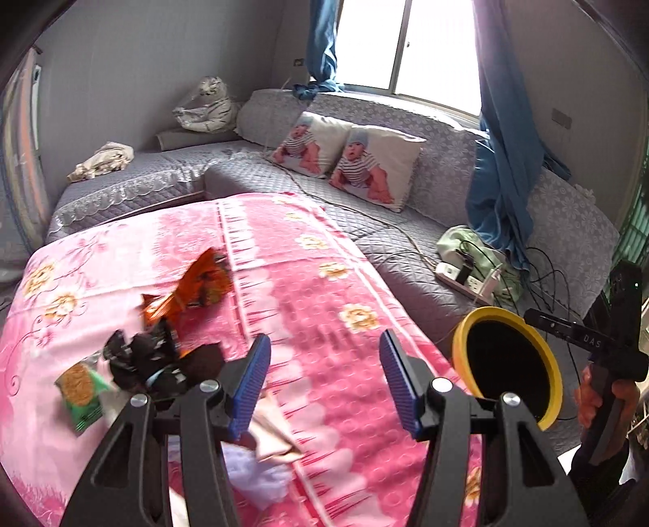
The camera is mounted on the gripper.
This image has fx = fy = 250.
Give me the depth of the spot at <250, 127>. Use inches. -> 68.5 in
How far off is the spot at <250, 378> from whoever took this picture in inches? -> 3.5 in
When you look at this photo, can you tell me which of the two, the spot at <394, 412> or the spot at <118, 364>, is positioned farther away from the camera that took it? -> the spot at <394, 412>
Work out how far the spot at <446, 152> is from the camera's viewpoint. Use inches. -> 38.4 in
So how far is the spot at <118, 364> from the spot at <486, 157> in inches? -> 47.5 in
